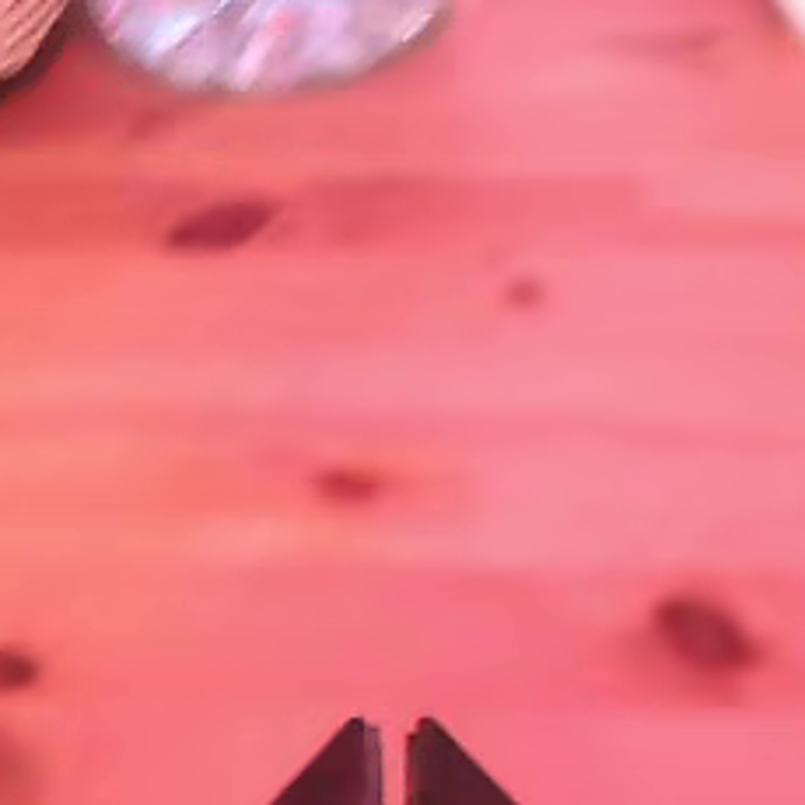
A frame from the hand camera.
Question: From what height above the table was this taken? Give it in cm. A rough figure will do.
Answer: 32

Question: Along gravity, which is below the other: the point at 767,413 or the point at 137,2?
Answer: point at 767,413

